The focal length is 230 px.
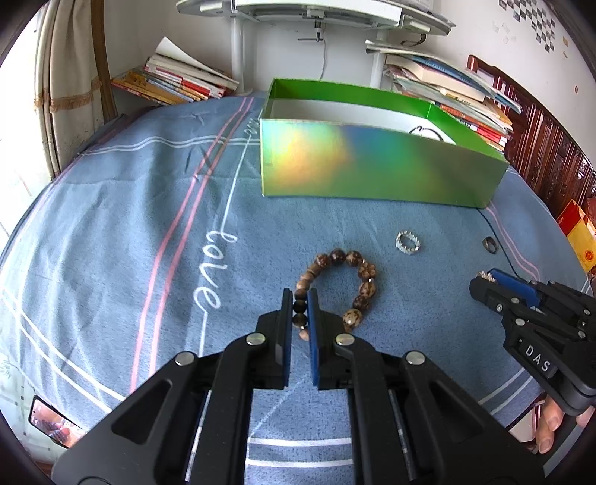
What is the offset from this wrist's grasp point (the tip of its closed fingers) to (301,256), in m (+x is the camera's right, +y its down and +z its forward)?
(0.003, -0.021, 0.034)

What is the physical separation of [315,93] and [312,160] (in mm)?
202

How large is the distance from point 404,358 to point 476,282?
126mm

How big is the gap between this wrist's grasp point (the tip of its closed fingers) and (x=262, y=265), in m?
0.039

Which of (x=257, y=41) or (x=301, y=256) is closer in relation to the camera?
(x=301, y=256)

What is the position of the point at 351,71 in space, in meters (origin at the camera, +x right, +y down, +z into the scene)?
(0.148, -0.452, 0.497)

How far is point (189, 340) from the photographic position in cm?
11.6

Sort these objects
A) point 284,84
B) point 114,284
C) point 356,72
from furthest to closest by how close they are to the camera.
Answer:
point 356,72 > point 284,84 > point 114,284

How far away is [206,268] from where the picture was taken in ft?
0.497

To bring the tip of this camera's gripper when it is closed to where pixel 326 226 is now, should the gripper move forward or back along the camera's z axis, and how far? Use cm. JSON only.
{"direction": "forward", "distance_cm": 5.5}

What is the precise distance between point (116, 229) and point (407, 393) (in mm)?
245

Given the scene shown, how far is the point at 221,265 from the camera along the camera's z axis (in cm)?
15.4

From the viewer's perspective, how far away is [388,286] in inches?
5.92

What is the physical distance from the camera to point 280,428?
87 millimetres

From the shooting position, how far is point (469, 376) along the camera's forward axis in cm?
10.0

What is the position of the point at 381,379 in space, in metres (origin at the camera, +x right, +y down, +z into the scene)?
(0.025, 0.043, 0.055)

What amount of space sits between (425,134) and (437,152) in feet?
0.707

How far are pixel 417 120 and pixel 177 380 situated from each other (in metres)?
0.444

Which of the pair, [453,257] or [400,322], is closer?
[400,322]

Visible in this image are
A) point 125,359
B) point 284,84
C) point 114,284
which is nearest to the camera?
point 125,359

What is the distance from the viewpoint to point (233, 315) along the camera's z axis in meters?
0.130

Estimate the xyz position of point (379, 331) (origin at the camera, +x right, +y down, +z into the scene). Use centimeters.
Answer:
(5.1, 5.9, 12.8)

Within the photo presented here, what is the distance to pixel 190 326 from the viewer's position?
0.122 metres

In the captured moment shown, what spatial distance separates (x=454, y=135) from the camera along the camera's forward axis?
0.263m

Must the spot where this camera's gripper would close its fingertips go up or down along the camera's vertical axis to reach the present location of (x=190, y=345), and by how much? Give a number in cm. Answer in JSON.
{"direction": "down", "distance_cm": 3.0}

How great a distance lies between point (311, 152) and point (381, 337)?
5.57 inches
